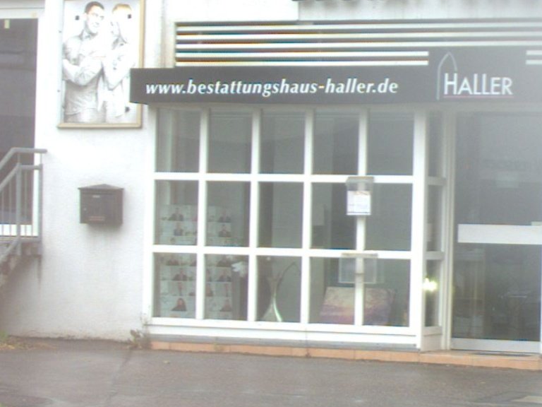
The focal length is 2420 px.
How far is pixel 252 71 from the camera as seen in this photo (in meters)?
22.2

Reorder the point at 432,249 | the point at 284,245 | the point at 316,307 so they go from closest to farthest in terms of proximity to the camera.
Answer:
the point at 432,249 → the point at 316,307 → the point at 284,245

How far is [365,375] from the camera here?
1970cm

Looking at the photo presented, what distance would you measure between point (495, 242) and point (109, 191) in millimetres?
3762

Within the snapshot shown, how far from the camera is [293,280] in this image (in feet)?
73.3

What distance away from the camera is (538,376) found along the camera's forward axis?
20209mm

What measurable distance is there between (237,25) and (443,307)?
11.7 feet

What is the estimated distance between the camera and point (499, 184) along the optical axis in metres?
26.5

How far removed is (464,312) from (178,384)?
4.00m

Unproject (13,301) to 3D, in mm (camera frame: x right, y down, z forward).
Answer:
(-2479, 932, 23320)

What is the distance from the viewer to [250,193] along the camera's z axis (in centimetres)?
2289

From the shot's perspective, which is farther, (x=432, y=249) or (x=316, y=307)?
(x=316, y=307)

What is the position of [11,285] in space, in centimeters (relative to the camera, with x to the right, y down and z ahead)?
(-239, 76, 2243)

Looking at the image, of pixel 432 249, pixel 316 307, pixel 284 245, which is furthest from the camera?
pixel 284 245

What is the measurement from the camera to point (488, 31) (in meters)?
22.2

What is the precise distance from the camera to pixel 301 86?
21.4 meters

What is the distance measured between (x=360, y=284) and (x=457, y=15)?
317 cm

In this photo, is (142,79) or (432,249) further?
(142,79)

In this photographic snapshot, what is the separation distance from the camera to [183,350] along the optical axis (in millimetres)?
22204

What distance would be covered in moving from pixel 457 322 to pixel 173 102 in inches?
130

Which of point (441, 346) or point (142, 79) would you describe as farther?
point (142, 79)

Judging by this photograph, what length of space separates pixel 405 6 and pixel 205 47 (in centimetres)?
208

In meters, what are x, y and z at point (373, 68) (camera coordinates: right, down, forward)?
(0.94, -1.22, 22.03)
